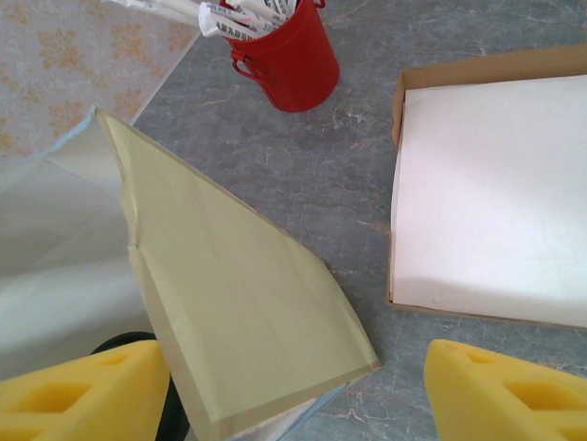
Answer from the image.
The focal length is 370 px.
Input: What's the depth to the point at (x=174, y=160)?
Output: 14.7 cm
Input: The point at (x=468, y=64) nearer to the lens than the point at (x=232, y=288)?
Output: No
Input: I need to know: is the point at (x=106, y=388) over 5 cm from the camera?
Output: Yes
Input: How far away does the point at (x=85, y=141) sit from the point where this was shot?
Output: 12.8 cm
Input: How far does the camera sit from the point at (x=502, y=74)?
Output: 31.6 cm
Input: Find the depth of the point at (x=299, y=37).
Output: 33.9 cm
